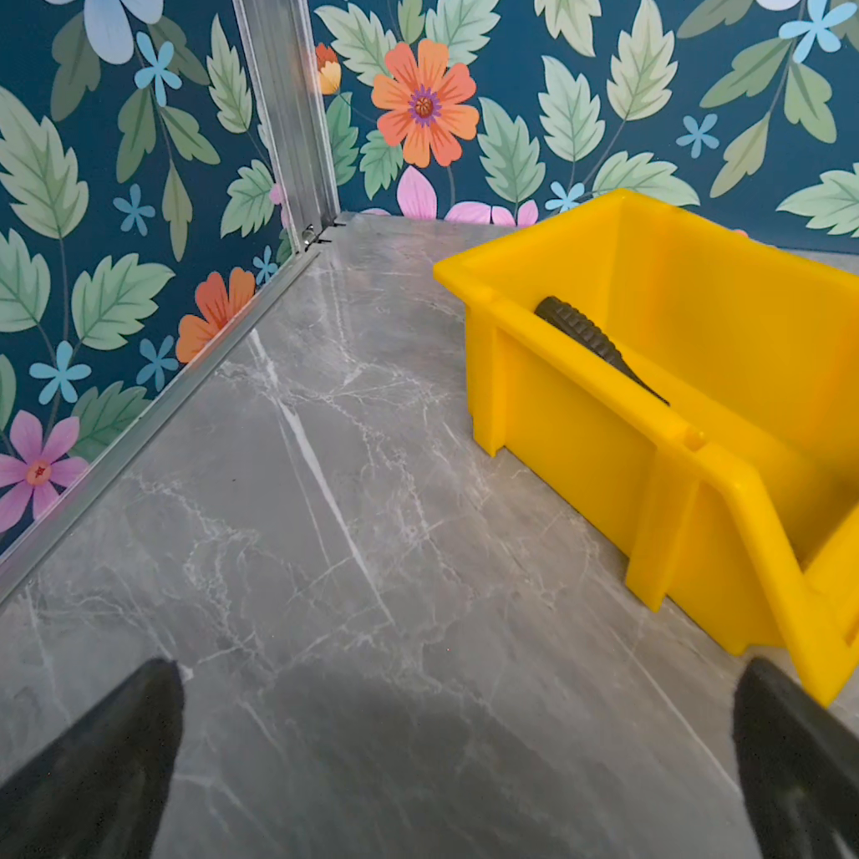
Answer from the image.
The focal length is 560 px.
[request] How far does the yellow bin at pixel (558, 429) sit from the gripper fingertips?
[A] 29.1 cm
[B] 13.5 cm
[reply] [B] 13.5 cm
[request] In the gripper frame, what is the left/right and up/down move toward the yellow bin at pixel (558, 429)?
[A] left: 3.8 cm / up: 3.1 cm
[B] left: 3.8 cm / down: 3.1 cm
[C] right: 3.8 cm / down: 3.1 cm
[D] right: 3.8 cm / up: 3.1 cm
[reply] [C] right: 3.8 cm / down: 3.1 cm
